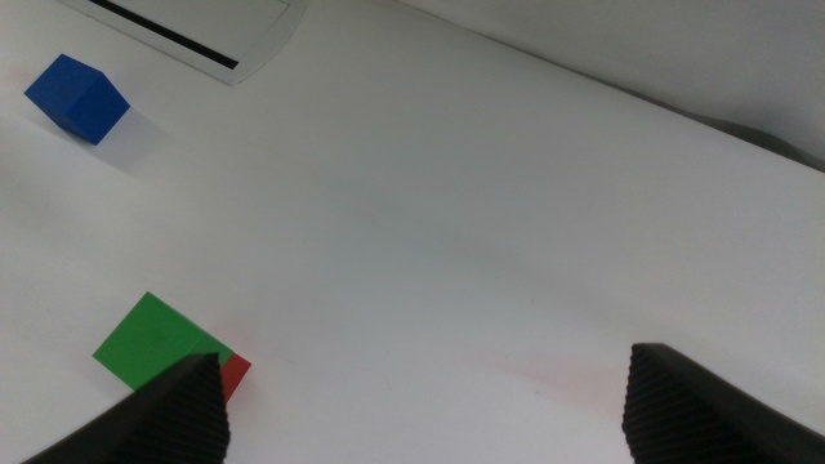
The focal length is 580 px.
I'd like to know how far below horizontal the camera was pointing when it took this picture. Around 66 degrees
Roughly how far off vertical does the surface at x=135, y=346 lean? Around 85 degrees
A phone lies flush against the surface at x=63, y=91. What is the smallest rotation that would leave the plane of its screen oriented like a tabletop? Around 3 degrees
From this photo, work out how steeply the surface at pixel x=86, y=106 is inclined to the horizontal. Around 89 degrees
